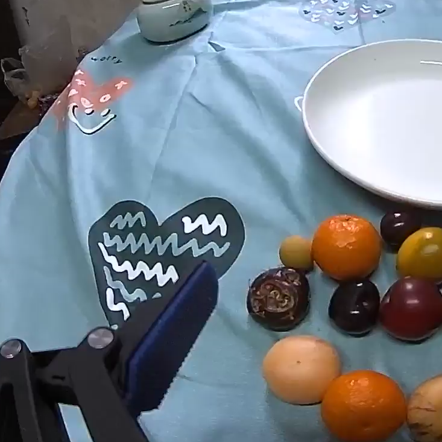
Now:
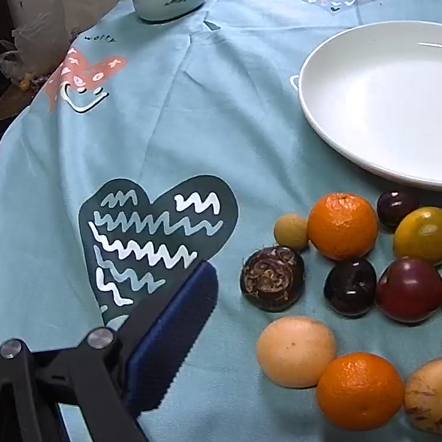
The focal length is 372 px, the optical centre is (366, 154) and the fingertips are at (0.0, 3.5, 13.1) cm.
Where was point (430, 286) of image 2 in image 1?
[432, 304]
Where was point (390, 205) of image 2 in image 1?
[393, 225]
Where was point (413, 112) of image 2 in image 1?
[416, 131]
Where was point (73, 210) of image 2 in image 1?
[82, 231]
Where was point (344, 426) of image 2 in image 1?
[347, 440]
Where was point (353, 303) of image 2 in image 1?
[356, 322]
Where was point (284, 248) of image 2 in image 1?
[290, 270]
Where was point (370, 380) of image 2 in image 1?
[372, 397]
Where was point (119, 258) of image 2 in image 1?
[129, 278]
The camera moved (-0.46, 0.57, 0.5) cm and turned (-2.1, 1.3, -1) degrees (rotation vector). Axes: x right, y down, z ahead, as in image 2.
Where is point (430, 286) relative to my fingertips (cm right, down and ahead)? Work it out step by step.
In image 1: (432, 304)
Lens distortion: too large to triangulate
Depth by eye ≈ 20.4 cm
Right of the camera ≈ 3.7 cm
Down from the camera ≈ 7.6 cm
Offset = (right, down, depth) - fingertips = (3.7, 7.6, 20.4) - (0.0, 3.5, 13.1) = (3.7, 4.1, 7.3) cm
Would closing now pinch that exact spot? no
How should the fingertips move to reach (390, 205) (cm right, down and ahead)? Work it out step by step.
In image 1: (393, 225)
Lens distortion: small
Corrected for the turn = (393, 225) rotated by (2.1, -1.3, 1) degrees = (383, 211)
Disparity in x = 383 - 390 = -7 px, too small to triangulate
Depth by eye ≈ 25.3 cm
Right of the camera = (x - centre x) × depth / focal length = (390 - 366) × 25.3 / 372 = 1.6 cm
Down from the camera = (y - centre y) × depth / focal length = (205 - 154) × 25.3 / 372 = 3.5 cm
Offset = (right, down, depth) - fingertips = (1.6, 3.5, 25.3) - (0.0, 3.5, 13.1) = (1.6, 0.0, 12.2) cm
Would closing now pinch that exact spot? no
